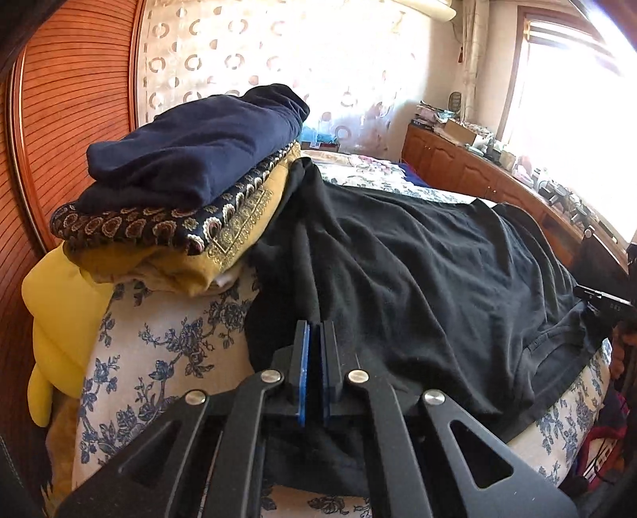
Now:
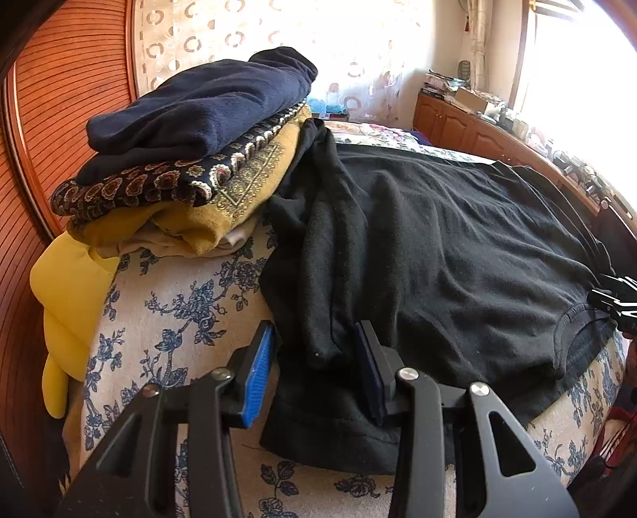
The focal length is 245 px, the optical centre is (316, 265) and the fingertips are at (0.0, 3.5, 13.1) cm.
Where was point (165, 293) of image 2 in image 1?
[158, 326]
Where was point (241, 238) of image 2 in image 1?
[228, 281]
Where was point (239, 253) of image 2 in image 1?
[226, 294]
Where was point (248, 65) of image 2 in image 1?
[243, 106]
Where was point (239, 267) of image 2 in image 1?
[226, 307]
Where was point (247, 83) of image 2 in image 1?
[240, 129]
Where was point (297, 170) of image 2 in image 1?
[283, 214]
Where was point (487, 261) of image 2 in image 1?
[458, 302]
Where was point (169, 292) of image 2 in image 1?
[161, 326]
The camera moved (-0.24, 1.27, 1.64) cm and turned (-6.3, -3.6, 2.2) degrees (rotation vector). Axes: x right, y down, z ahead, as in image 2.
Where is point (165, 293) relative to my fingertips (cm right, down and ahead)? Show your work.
Match in image 1: (158, 326)
Lens distortion: too large to triangulate
Depth ≈ 13.6 cm
Right of the camera ≈ -9.8 cm
Down from the camera ≈ 1.9 cm
From the fingertips = (right, down, depth) − fingertips = (-9.8, 1.9, 13.6) − (0.0, 3.5, 13.1) = (-9.8, -1.6, 0.5) cm
If I closed now, would that point be between the fingertips? no
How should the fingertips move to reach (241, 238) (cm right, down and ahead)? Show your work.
Match in image 1: (228, 281)
Lens distortion: too large to triangulate
Depth ≈ 15.5 cm
Right of the camera ≈ -5.0 cm
Down from the camera ≈ -1.7 cm
From the fingertips = (right, down, depth) − fingertips = (-5.0, -1.7, 15.5) − (0.0, 3.5, 13.1) = (-5.0, -5.2, 2.4) cm
If I closed now, would that point be between the fingertips? no
